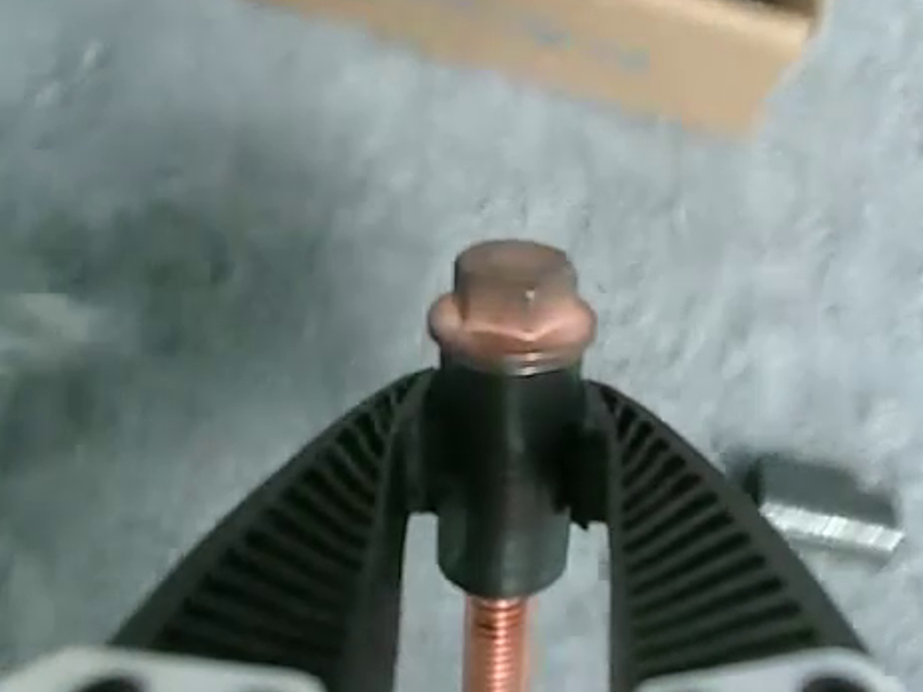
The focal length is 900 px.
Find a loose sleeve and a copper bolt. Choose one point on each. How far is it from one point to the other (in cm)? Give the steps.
Loose sleeve: at (824, 503), depth ~ 21.1 cm
Copper bolt: at (513, 312), depth ~ 10.8 cm
Offset in the image plane ~ 8.7 cm
Depth offset = 21.1 - 10.8 = 10.3 cm
Total distance = sqrt(offset in the image plane**2 + depth offset**2) = sqrt(8.7**2 + 10.3**2) = 13.5 cm
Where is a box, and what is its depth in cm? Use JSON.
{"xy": [497, 0], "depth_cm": 22.1}
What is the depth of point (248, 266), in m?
0.226
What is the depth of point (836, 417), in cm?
22.9
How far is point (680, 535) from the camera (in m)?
0.095
